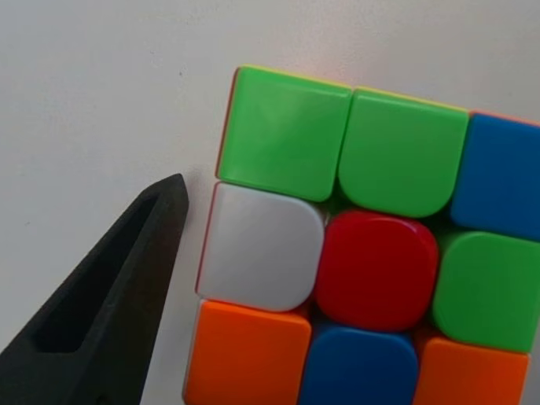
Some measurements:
Question: The cube — how wide is it in reality? Round it.
Answer: Approximately 2 cm.

Question: What's the depth of the cube in this frame? Round it.
Answer: 8 cm, roughly.

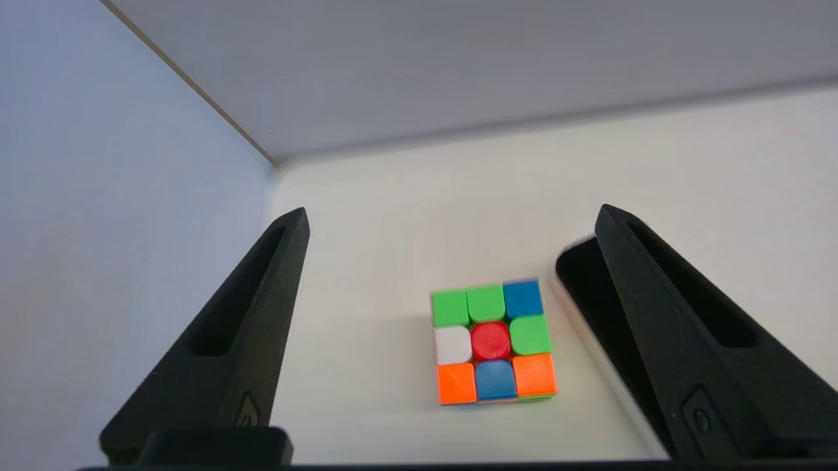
Question: What's the depth of the cube in this frame? Round it.
Answer: 21 cm, roughly.

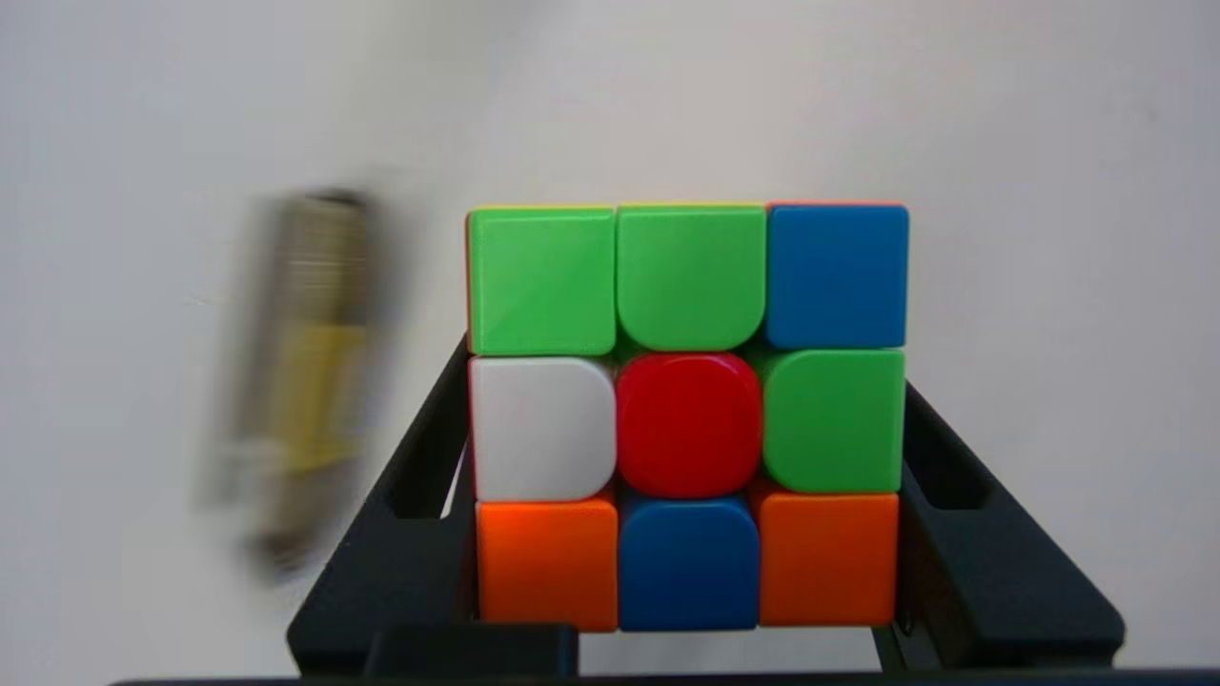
Question: What's the depth of the cube in this frame? Round it.
Answer: 8 cm, roughly.

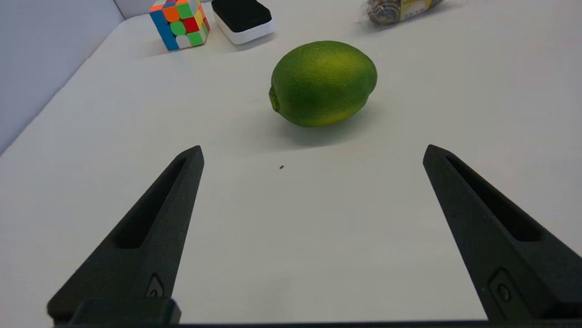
Question: What's the depth of the green fruit in this frame? Round it.
Answer: 21 cm, roughly.

